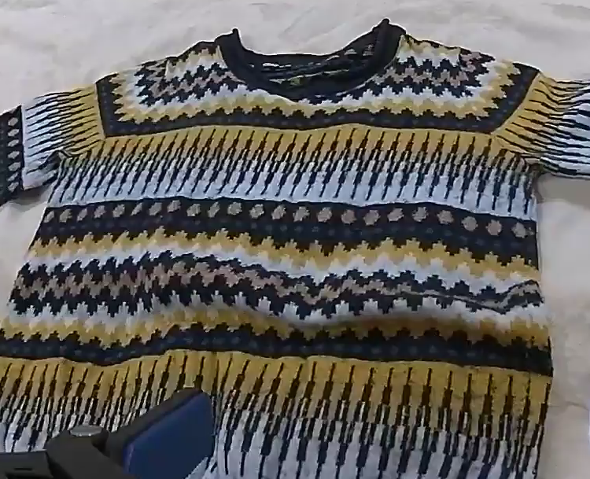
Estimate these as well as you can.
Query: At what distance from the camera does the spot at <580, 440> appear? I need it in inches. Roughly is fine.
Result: It's roughly 10 in from the lens.
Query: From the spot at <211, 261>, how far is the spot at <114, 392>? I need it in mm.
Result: About 96 mm apart.
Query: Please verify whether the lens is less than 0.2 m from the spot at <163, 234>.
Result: no
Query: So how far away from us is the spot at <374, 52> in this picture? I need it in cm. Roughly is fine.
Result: About 46 cm.
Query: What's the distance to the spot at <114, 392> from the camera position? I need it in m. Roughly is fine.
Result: Maybe 0.31 m.
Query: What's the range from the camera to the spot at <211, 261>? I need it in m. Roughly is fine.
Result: That's 0.35 m.
